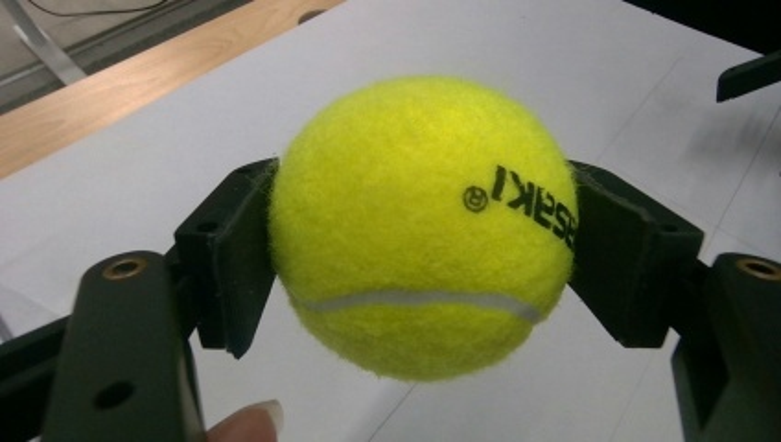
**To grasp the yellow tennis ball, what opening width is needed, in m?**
0.069

